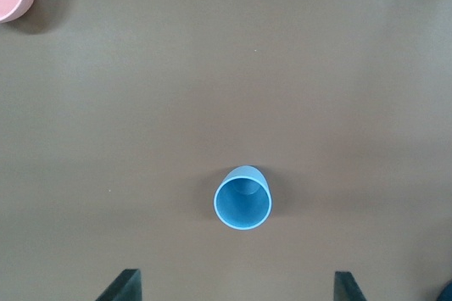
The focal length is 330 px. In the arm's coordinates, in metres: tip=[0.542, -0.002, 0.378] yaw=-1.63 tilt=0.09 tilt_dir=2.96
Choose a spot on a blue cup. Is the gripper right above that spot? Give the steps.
Blue cup: pixel (242, 200)
Spot straight below the gripper: (256, 148)
Error right in the image ≈ -0.023 m
Error up in the image ≈ -0.083 m
Image right, in the arm's axes = (cos(yaw), sin(yaw)) = (cos(-1.63), sin(-1.63)) = (-0.059, -0.998)
Image up, in the arm's axes = (-sin(yaw), cos(yaw)) = (0.998, -0.059)
Move = error right × image right + error up × image up = -0.023 × (-0.059, -0.998) + (-0.083) × (0.998, -0.059) = (-0.081, 0.028) m
Goal = tip + move = (0.542, -0.002) + (-0.081, 0.028) = (0.461, 0.026) m
Distance to move = √((-0.081)² + 0.028²) = 0.086 m
Lined up (within 0.02 m)? 0.086 ≥ 0.02, so no
